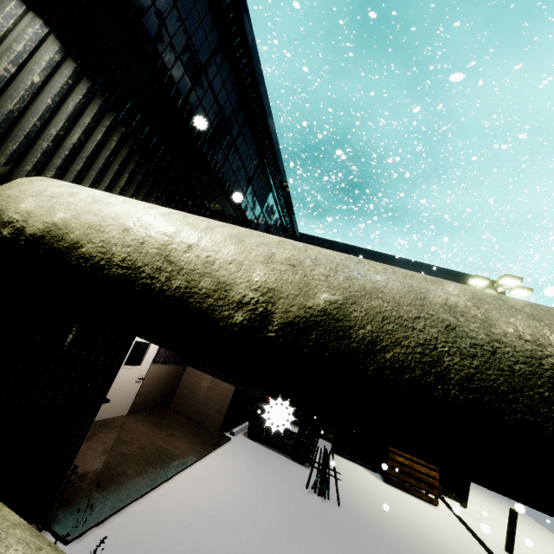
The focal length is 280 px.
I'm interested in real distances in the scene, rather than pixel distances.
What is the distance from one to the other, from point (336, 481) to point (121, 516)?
263 inches

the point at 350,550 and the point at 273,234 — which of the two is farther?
the point at 273,234

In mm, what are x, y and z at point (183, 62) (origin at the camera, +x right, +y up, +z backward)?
(-1290, 2970, -3840)

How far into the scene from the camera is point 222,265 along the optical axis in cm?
164

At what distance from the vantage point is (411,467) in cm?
1114

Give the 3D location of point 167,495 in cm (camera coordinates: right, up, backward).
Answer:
(-203, -405, -513)

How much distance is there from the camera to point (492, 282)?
44.7 feet

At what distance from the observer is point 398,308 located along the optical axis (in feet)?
4.55

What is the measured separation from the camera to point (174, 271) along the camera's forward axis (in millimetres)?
1679

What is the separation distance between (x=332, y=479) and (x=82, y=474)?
748 cm

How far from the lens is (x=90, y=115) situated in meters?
2.77

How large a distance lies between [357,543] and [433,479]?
22.6 feet

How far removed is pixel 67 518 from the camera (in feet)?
12.3

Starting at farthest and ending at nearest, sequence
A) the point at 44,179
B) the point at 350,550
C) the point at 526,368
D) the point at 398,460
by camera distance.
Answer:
1. the point at 398,460
2. the point at 350,550
3. the point at 44,179
4. the point at 526,368

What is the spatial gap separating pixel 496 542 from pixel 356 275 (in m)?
12.8

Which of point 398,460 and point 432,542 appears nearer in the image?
point 432,542

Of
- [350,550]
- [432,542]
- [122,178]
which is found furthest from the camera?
[432,542]

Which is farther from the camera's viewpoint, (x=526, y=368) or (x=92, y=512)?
(x=92, y=512)

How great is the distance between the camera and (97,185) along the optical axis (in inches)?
120

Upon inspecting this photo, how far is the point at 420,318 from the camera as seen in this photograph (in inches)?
53.2

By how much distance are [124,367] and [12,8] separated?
6945mm

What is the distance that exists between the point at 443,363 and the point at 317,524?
702 centimetres

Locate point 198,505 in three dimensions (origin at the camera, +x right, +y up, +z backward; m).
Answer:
(-1.47, -4.28, -5.20)
